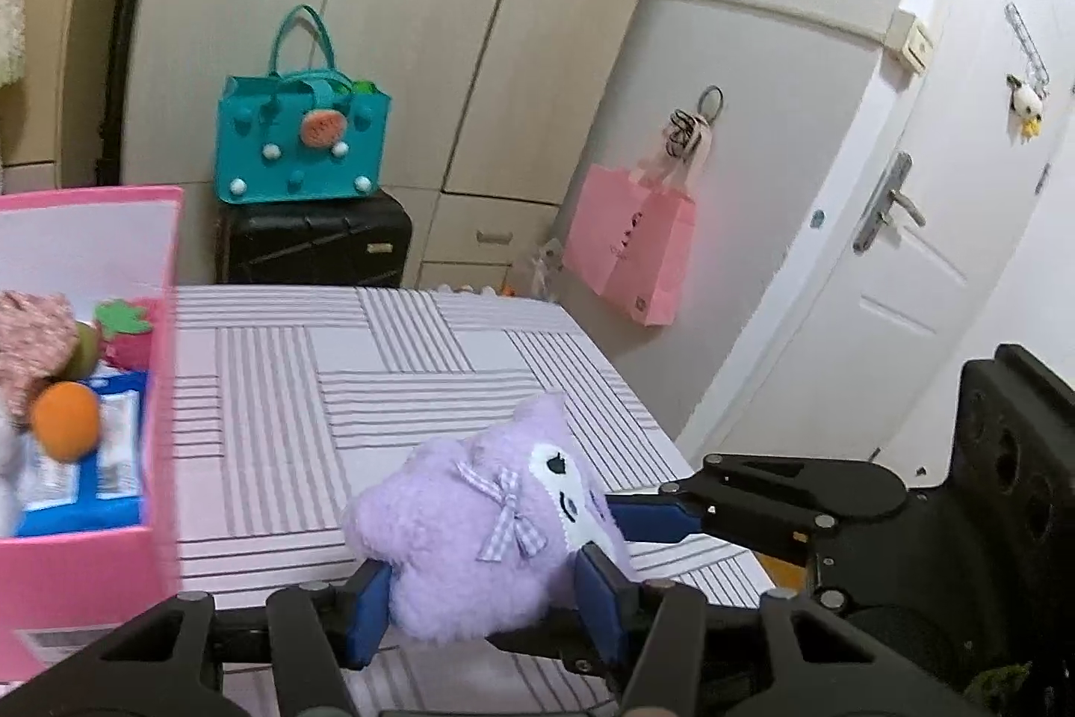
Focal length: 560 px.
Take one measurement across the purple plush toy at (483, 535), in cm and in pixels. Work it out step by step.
True size ≈ 6.3 cm
Opposite edges: (442, 439), (522, 626)
Size in the image = √((522 - 442)² + (626 - 439)²) = 203 px
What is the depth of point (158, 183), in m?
0.87
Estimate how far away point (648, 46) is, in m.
1.05
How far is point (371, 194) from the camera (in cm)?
100.7
